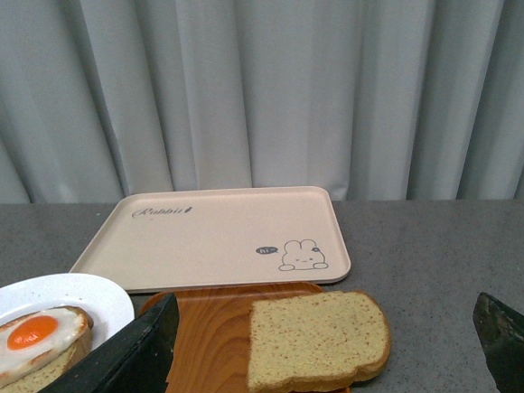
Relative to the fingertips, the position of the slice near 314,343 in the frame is lower.
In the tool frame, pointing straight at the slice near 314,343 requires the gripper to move down.
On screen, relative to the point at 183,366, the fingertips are higher.
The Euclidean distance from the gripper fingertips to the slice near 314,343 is 0.273 meters.
